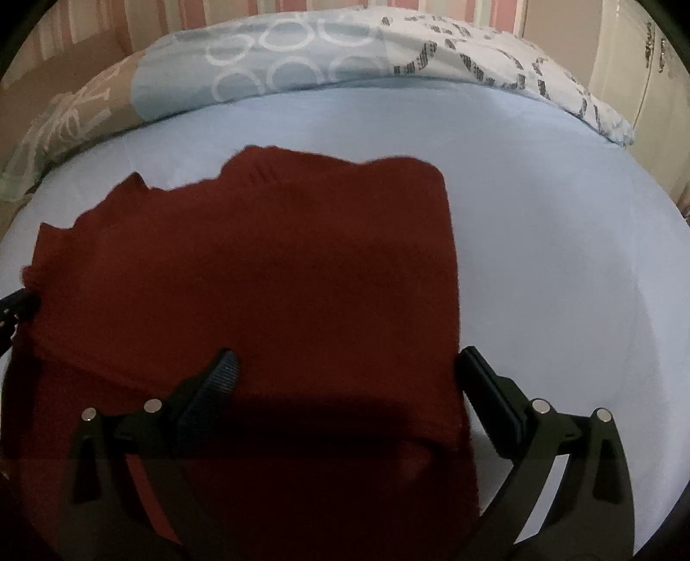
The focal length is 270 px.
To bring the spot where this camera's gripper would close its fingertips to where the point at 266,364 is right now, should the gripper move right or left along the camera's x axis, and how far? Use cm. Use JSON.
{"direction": "left", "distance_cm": 3.4}

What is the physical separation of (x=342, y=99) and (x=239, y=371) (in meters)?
0.35

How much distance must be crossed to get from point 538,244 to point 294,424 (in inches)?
7.54

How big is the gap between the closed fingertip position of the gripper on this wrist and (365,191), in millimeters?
84

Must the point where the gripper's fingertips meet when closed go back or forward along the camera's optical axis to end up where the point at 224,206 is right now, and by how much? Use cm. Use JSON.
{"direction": "forward", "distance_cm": 2.7}

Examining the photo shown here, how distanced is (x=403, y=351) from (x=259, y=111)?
35.5 centimetres

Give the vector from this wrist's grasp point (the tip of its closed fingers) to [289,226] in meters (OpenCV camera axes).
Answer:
(-0.030, -0.062, 0.005)

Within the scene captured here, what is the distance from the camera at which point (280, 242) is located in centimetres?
13.0

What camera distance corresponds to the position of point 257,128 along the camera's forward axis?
0.27 metres

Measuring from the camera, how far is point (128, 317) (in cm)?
11.5

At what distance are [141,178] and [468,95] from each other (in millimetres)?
461

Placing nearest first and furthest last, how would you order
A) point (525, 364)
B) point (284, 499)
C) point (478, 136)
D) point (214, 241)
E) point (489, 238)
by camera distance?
1. point (284, 499)
2. point (525, 364)
3. point (214, 241)
4. point (489, 238)
5. point (478, 136)

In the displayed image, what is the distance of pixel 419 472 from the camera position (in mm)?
81

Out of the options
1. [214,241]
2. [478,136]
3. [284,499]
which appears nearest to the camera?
[284,499]

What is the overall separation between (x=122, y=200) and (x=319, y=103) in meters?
0.27

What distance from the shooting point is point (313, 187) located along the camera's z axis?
147 millimetres

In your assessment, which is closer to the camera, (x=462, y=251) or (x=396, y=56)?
(x=462, y=251)

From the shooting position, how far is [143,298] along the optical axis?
0.399 feet

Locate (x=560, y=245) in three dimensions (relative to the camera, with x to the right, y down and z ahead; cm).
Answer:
(16.7, -2.3, 15.7)

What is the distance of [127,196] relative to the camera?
19.3cm

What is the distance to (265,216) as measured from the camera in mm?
141

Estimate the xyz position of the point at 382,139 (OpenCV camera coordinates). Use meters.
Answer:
(0.036, -0.133, 0.235)

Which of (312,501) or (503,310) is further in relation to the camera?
(503,310)

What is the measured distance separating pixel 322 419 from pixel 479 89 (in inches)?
19.31

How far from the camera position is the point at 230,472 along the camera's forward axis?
3.19 inches

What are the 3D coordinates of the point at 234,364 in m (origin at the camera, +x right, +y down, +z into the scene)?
(-0.046, 0.037, 0.101)

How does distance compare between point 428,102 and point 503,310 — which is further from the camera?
point 428,102
